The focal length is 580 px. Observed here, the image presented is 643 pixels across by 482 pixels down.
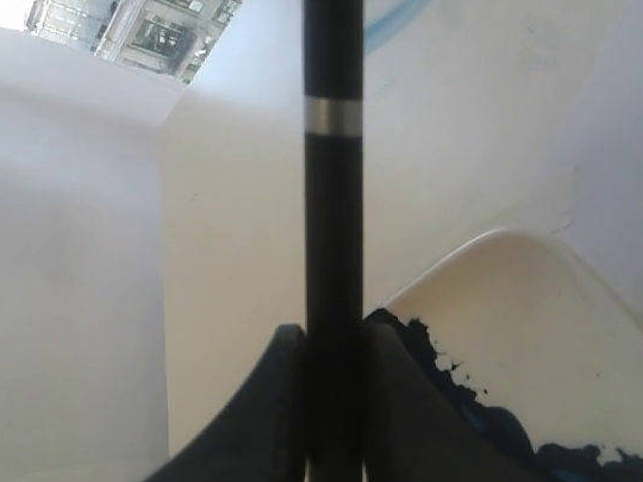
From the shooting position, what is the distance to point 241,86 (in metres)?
0.472

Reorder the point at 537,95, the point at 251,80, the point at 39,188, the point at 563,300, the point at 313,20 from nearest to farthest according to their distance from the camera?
the point at 313,20 → the point at 563,300 → the point at 537,95 → the point at 251,80 → the point at 39,188

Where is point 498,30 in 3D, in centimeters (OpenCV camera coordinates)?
(8.0, -9.5, 26.2)

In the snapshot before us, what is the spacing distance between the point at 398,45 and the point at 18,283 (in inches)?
15.67

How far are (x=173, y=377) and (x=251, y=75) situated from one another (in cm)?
25.1

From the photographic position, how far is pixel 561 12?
236 millimetres

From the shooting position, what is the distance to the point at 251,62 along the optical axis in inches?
18.28

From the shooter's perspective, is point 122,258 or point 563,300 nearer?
point 563,300

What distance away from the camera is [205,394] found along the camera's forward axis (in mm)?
432

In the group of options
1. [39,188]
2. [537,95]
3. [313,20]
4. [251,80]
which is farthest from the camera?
[39,188]

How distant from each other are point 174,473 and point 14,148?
59.0 centimetres

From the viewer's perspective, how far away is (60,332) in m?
0.528

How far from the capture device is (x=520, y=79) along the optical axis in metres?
0.247

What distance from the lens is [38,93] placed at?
24.19 inches

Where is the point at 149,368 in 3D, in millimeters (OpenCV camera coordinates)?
(-161, 119, 559)

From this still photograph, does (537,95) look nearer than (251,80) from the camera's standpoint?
Yes

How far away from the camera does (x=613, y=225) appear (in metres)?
0.205

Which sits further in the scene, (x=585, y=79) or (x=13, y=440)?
(x=13, y=440)

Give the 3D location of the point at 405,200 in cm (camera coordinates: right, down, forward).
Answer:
(4.2, -2.0, 29.3)

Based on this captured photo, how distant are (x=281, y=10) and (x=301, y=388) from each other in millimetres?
392

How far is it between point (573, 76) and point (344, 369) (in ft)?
0.588

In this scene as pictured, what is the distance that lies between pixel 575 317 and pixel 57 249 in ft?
1.603

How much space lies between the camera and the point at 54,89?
627 mm
